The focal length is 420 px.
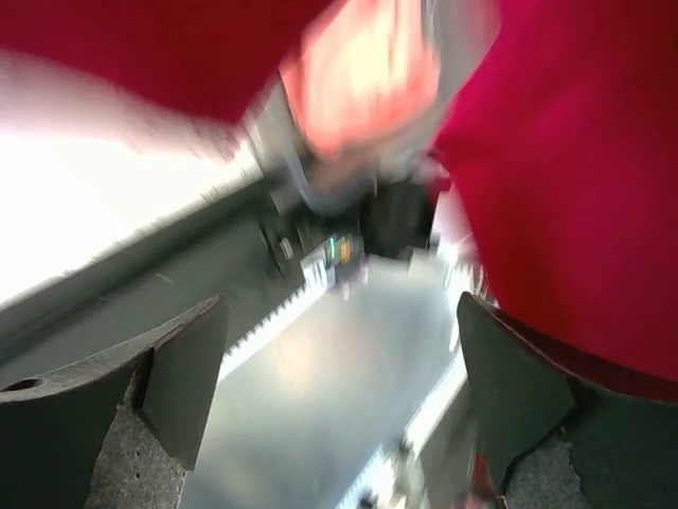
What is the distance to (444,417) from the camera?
2.901ft

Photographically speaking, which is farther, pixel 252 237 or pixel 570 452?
pixel 252 237

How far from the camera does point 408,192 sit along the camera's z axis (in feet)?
1.311

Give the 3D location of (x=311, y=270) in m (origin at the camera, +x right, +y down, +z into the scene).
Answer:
(-0.039, 0.017, 0.495)

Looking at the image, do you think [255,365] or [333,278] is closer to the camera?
[255,365]

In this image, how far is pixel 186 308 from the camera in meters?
0.379

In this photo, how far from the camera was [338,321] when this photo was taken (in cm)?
55.5

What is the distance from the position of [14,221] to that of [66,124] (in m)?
0.074

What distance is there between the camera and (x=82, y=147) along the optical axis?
29.6 cm

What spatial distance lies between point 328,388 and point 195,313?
18.17 inches

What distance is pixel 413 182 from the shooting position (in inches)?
15.87

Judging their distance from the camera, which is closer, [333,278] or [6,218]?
[6,218]

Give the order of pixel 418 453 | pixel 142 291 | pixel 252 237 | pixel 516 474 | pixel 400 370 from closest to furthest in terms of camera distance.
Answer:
pixel 516 474 < pixel 142 291 < pixel 252 237 < pixel 400 370 < pixel 418 453

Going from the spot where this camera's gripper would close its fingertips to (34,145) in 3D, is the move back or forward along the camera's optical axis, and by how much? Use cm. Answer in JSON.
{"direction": "forward", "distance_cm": 12.4}

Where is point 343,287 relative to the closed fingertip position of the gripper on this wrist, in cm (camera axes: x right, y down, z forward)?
(0.0, 2.3, 40.6)

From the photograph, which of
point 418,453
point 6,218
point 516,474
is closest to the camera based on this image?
point 516,474

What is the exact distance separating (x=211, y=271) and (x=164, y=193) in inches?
3.36

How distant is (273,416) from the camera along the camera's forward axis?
48.6cm

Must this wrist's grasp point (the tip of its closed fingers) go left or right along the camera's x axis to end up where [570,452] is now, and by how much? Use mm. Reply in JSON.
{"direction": "right", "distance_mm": 43}

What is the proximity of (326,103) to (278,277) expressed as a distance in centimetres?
19.3

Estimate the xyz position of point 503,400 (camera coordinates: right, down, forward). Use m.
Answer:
(0.041, 0.037, 0.107)

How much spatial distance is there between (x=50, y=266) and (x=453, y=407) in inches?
33.09

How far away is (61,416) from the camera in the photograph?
6.3cm

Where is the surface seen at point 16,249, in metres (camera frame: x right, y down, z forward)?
(-0.219, -0.004, 0.274)

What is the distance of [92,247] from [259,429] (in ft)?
0.904

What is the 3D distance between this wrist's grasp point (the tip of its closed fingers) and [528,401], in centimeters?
7.2

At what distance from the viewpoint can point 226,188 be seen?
0.395 metres
